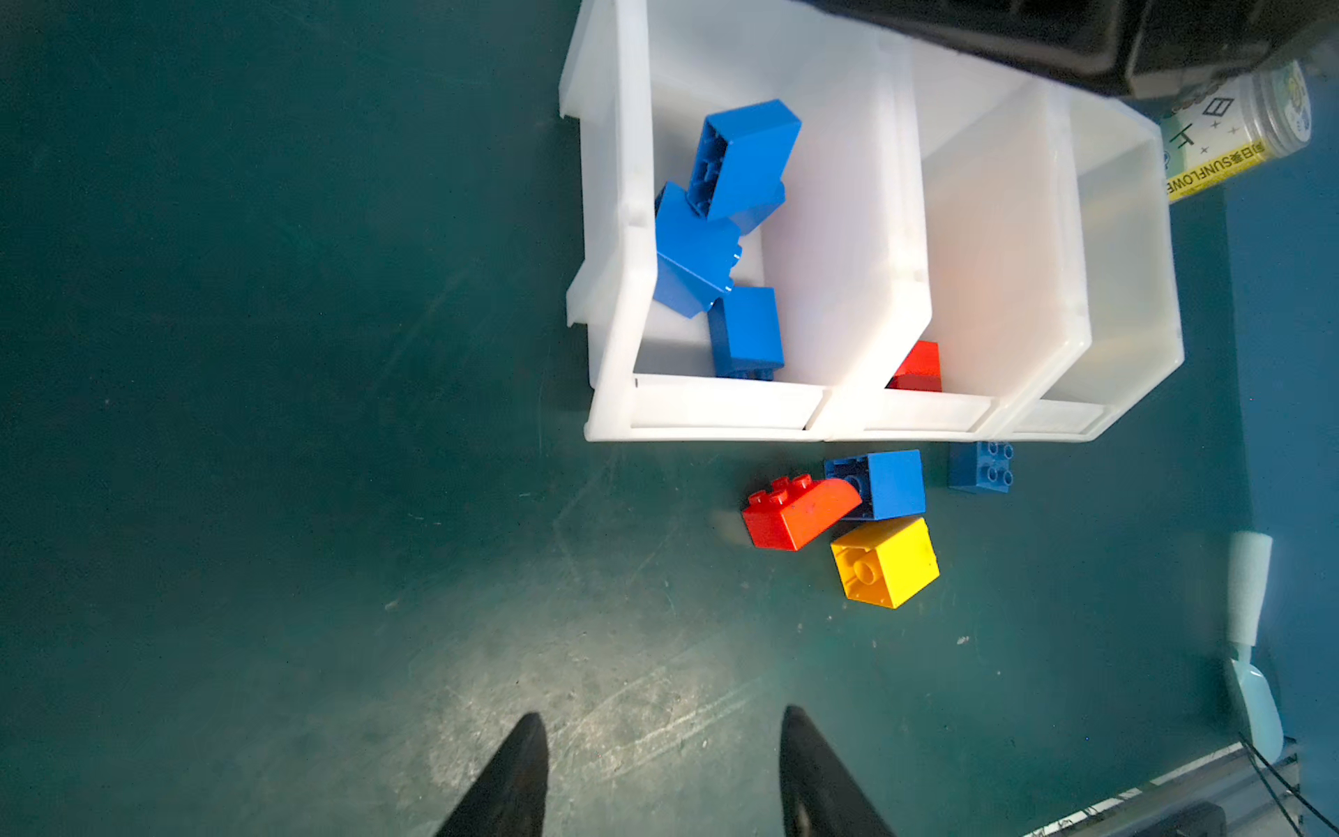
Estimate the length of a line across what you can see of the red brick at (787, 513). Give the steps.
Actual span ≈ 4.9 cm
Opposite edges: (751, 539), (838, 479)
Span in the image = √((838 - 751)² + (539 - 479)²) = 106 px
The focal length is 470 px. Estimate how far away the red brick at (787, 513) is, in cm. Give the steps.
Depth = focal length · actual span / span in the image = 470 · 4.9 / 106 = 21.7 cm
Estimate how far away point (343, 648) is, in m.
0.17
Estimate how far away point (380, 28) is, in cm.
18.3
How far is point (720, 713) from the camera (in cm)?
22.5
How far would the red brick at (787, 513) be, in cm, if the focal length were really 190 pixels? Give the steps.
Depth = focal length · actual span / span in the image = 190 · 4.9 / 106 = 8.8 cm
